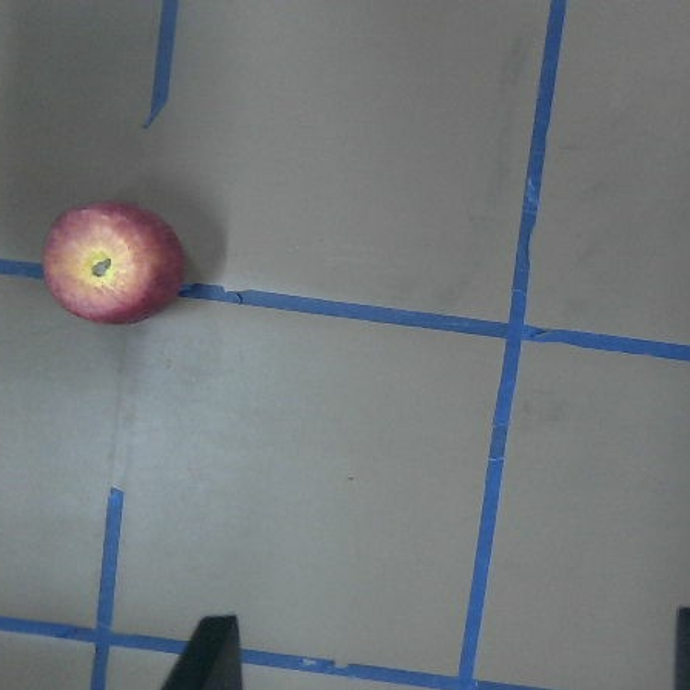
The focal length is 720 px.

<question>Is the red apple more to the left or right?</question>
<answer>left</answer>
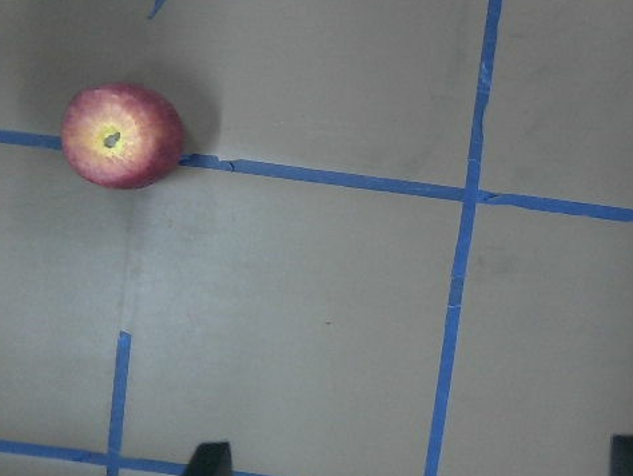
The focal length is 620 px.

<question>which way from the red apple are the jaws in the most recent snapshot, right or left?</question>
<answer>right</answer>
